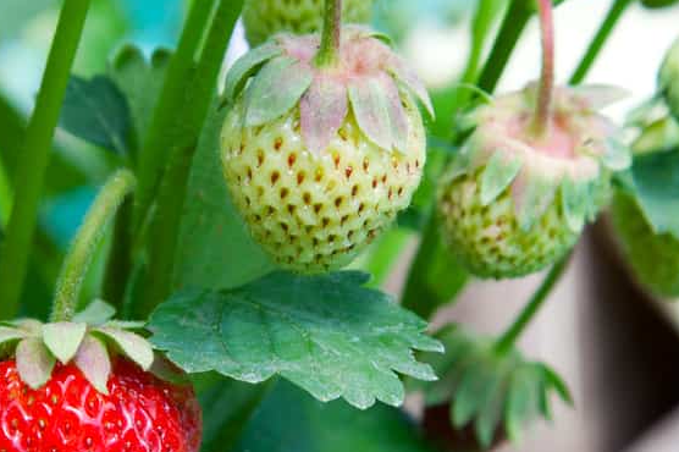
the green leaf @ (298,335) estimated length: 1.4 inches
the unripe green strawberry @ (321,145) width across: 0.9 inches
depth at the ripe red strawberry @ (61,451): 9.8 inches
